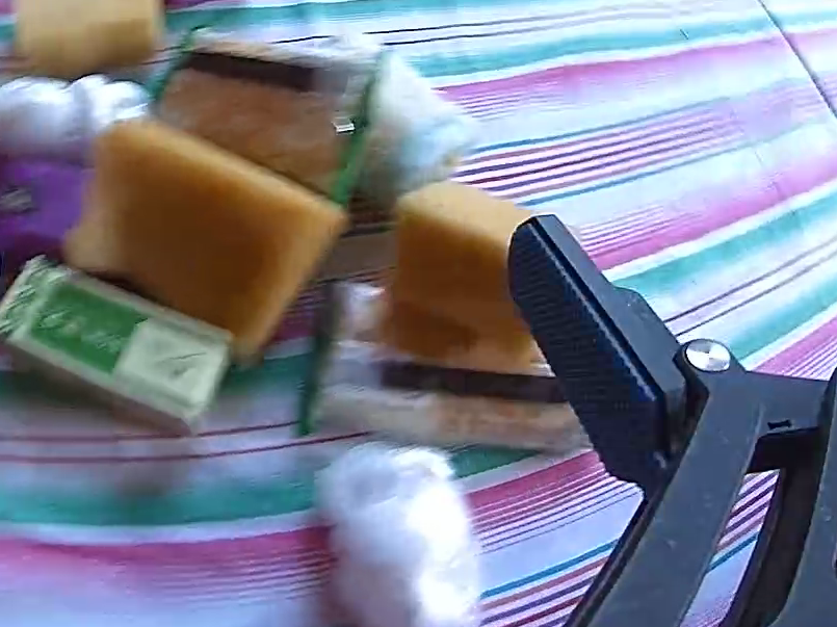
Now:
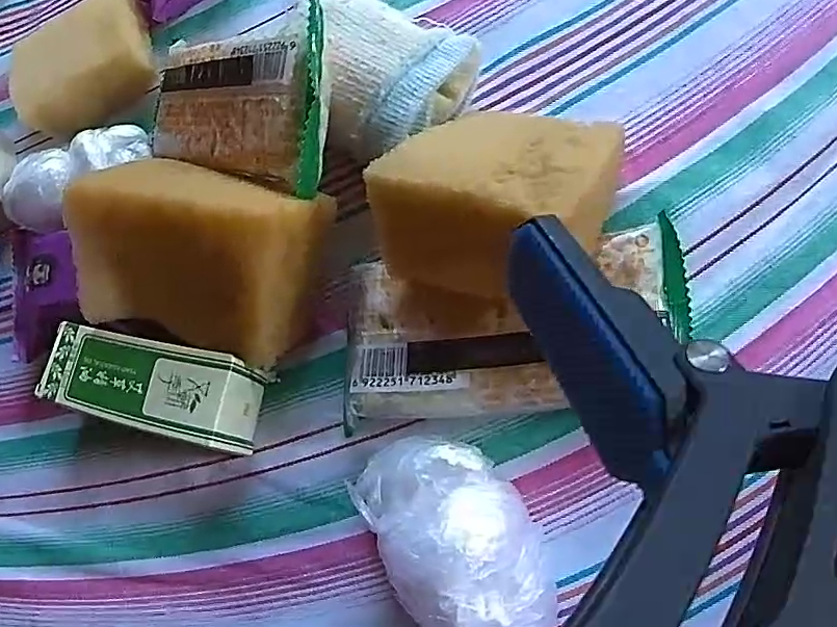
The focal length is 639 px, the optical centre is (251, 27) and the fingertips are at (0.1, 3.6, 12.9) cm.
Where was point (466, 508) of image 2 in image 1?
[434, 507]
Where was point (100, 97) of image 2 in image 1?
[106, 50]
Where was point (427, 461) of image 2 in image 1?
[408, 461]
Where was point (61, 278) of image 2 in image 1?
[43, 212]
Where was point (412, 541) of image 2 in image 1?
[385, 528]
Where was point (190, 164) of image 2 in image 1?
[216, 144]
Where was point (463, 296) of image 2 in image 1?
[447, 325]
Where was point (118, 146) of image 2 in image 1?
[125, 102]
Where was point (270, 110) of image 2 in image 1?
[323, 121]
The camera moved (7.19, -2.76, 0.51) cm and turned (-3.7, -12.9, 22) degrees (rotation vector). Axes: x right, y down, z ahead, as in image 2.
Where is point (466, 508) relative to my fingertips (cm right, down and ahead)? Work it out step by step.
Same point in image 1: (434, 507)
Lens distortion: too large to triangulate
Depth by eye ≈ 11.6 cm
Right of the camera ≈ 5.2 cm
Down from the camera ≈ 11.7 cm
From the fingertips = (right, down, depth) - fingertips = (5.2, 11.7, 11.6) - (0.1, 3.6, 12.9) = (5.1, 8.1, -1.3) cm
Between the fingers? no
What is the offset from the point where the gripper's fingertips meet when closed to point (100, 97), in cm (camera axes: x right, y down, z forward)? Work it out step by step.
Same point in image 1: (106, 50)
Lens distortion: small
Corrected for the turn = (106, 50) rotated by (3.7, 12.9, -22) degrees = (260, 34)
Shift in x = 260 - 100 = 160 px
Pixels from centre = 260 - 251 = 9 px
Depth = (focal length × move right - pixels from centre × move ahead) / shift = (639 × 7.19 - 9 × 0.51) / 160 = (4594.41 - 4.59) / 160 = 4589.82 / 160 = 28.7 cm
Right of the camera = (x - centre x) × depth / focal length = (100 - 251) × 28.7 / 639 = -6.8 cm
Down from the camera = (y - centre y) × depth / focal length = (97 - 27) × 28.7 / 639 = 3.1 cm
From the fingertips = (right, down, depth) - fingertips = (-6.8, 3.1, 28.7) - (0.1, 3.6, 12.9) = (-6.9, -0.5, 15.8) cm
Between the fingers? no
